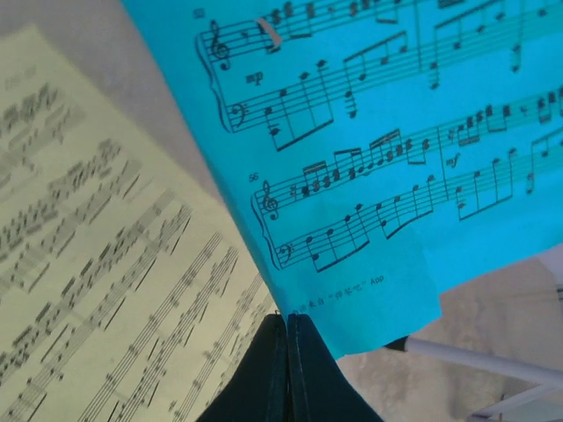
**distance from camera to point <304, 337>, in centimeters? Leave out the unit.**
7.6

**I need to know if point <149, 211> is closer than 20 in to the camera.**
yes

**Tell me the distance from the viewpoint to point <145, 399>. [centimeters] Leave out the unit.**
19.7

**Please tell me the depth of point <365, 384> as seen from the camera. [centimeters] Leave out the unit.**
31.2

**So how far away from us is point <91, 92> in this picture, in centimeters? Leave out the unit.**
23.4

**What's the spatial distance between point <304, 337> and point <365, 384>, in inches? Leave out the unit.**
11.0

